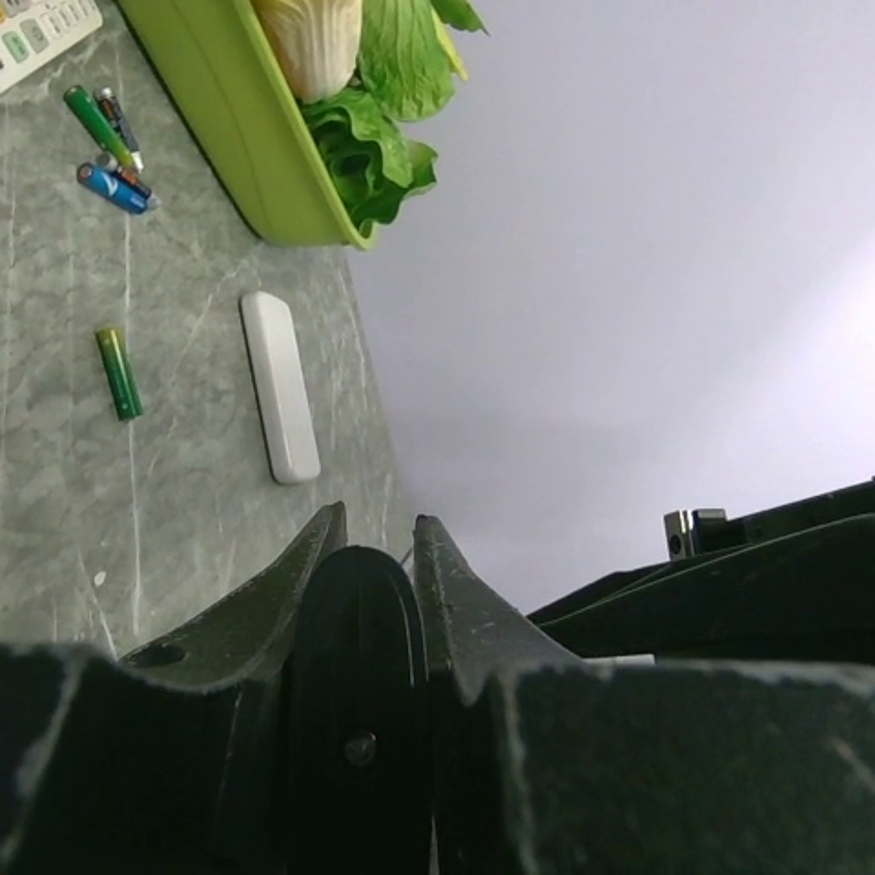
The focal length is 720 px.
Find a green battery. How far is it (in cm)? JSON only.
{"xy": [110, 338], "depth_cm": 33.2}
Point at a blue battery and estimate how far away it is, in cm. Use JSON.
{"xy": [93, 177], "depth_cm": 34.2}
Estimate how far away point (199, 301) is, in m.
0.44
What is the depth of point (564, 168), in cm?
74.8
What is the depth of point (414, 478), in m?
0.84
